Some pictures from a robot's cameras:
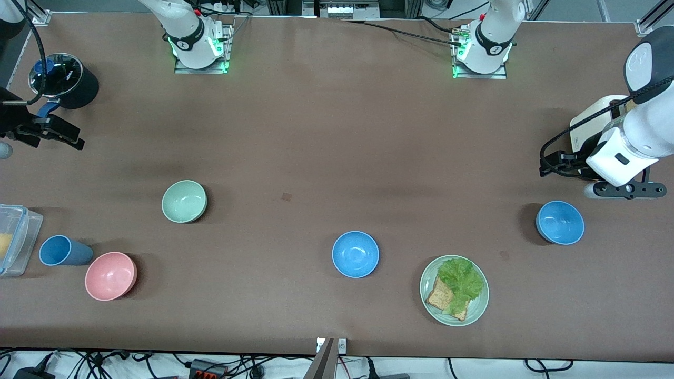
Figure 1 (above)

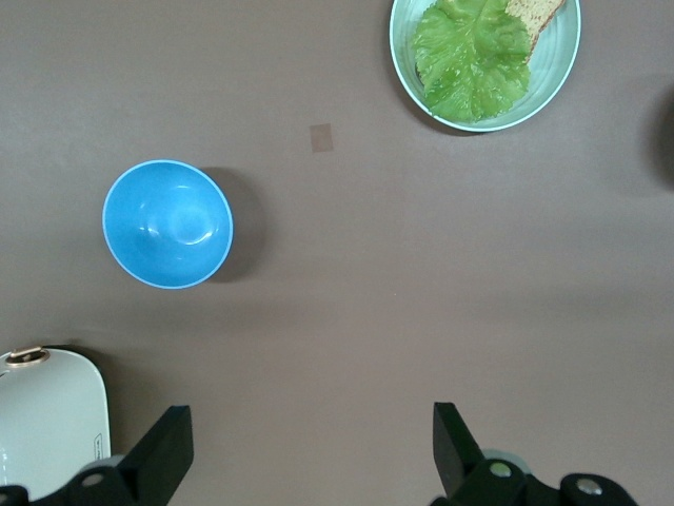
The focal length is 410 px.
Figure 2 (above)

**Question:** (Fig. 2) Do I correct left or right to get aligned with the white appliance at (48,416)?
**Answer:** left

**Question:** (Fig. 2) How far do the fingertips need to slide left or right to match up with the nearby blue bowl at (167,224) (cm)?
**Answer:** left: 18.8 cm

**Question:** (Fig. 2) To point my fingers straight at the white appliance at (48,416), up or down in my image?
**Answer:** down

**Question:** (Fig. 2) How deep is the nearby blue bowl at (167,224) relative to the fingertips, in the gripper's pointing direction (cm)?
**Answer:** 30.9 cm

